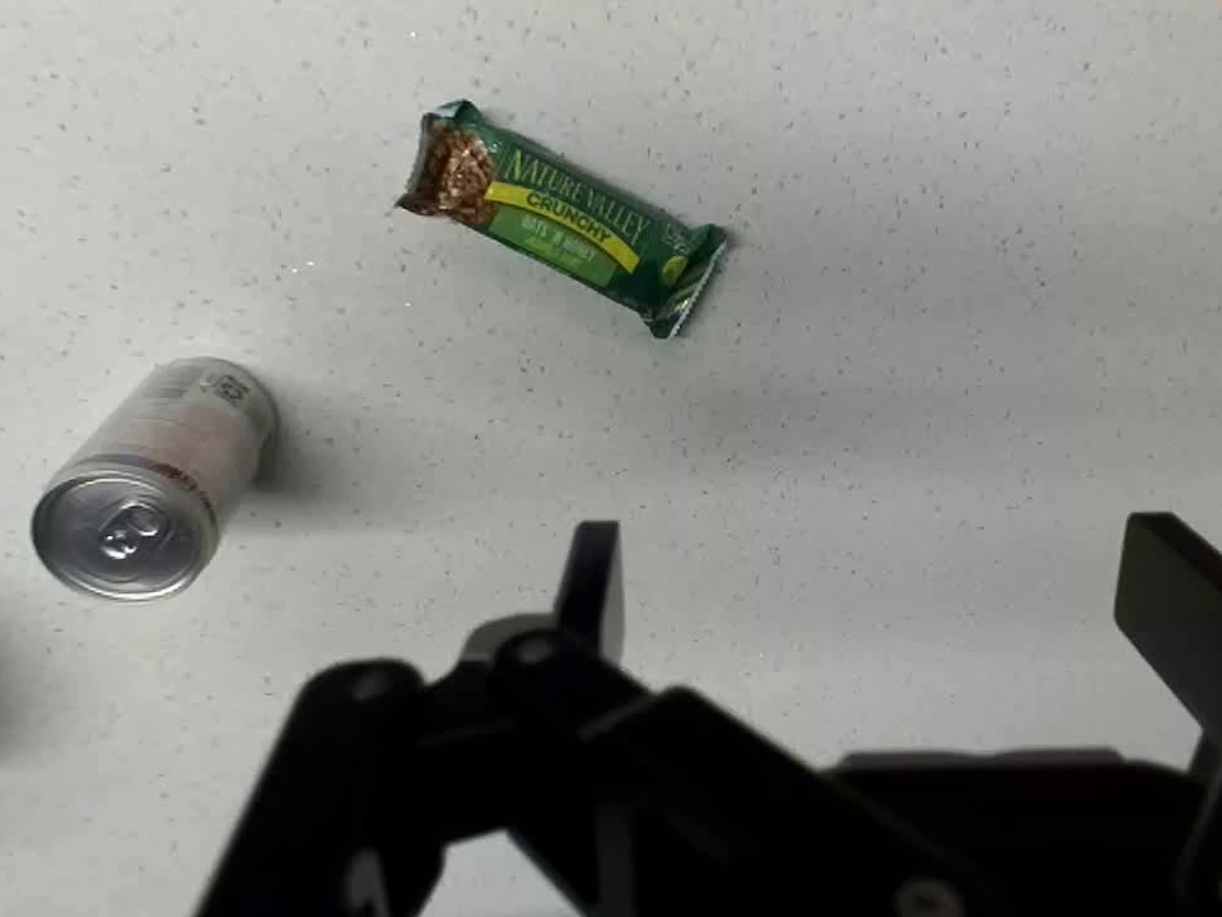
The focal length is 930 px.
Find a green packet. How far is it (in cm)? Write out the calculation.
Location: (493, 182)
Edge pixels: (420, 148), (700, 288)
Span in the image = sqrt((700 - 420)**2 + (288 - 148)**2) = 313 px
Actual span ~ 12.8 cm
Depth = focal length * actual span / span in the image = 930 * 12.8 / 313 = 38.0 cm
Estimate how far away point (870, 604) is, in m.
0.522
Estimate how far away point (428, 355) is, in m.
0.414
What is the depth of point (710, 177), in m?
0.400
